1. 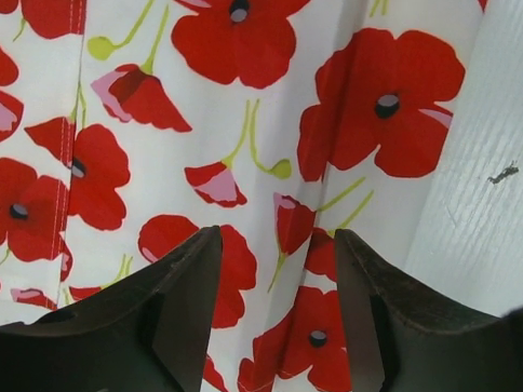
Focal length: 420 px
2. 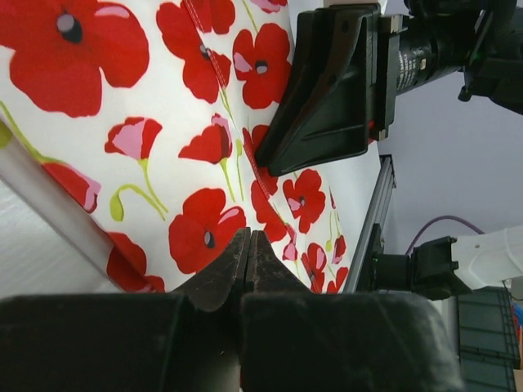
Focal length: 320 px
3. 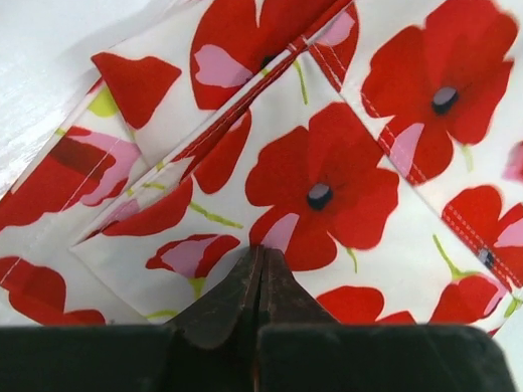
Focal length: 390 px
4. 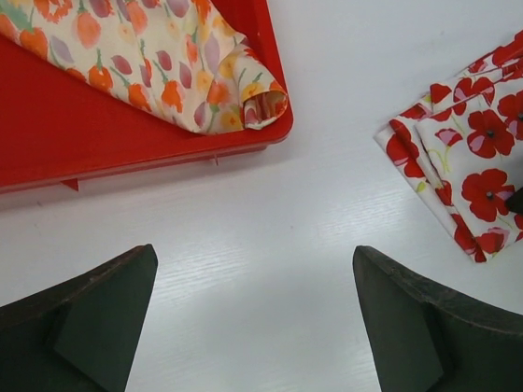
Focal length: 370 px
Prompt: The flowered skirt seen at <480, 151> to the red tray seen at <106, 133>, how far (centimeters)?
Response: 40.8 centimetres

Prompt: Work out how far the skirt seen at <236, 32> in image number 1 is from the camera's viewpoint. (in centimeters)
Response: 16.8 centimetres

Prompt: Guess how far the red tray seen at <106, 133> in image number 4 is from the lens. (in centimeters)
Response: 39.6 centimetres

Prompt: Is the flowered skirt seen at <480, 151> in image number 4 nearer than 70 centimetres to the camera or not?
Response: Yes

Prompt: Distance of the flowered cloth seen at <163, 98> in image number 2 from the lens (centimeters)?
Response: 17.1 centimetres

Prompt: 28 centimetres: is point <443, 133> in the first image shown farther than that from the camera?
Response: No

